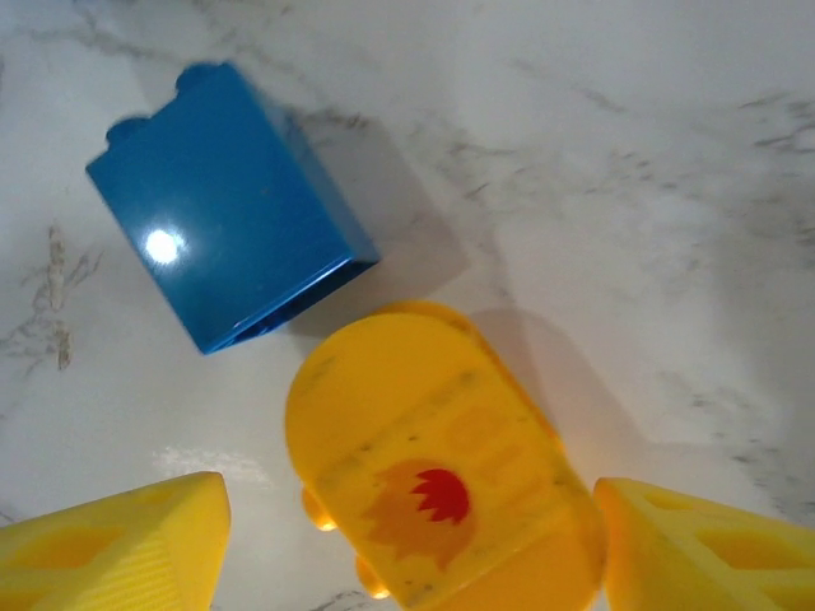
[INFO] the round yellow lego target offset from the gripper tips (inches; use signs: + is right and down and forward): 0.1, -0.4, -0.3
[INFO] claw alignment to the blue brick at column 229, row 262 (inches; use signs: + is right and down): -1.2, -1.7
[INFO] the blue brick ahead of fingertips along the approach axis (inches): 0.3
